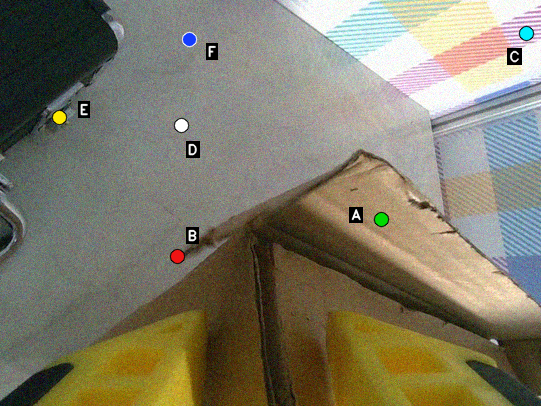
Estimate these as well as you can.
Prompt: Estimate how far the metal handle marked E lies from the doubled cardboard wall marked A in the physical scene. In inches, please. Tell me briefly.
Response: ~6.6 inches

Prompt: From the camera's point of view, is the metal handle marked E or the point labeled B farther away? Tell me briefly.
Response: Looks like the point labeled B.

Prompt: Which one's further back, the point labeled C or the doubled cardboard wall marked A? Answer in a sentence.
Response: The point labeled C lies farther out.

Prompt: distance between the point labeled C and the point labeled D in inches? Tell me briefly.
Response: About 20.3 inches, straight-line.

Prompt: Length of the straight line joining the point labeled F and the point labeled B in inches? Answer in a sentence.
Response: I'd say 7.3 inches.

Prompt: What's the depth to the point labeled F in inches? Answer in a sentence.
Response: I'd estimate 11.2 inches.

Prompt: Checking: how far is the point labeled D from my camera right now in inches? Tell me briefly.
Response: 10.4 inches or so.

